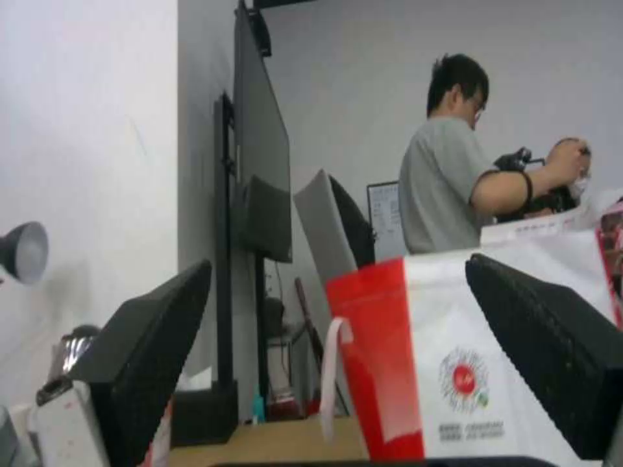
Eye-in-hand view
the depth at the takeout bag at column 455, row 364?
0.313 m
how far apart the takeout bag at column 455, row 364 and the spot at pixel column 332, row 183
1.631 m
The spot at pixel column 169, row 183 or the spot at pixel column 327, row 183: which one is nearer the camera?
The spot at pixel column 169, row 183
Need depth of the spot at pixel column 204, row 230 from the camera.
1.150 m
Distance, the spot at pixel column 327, row 183 to the spot at pixel column 493, row 383?
1.582 m
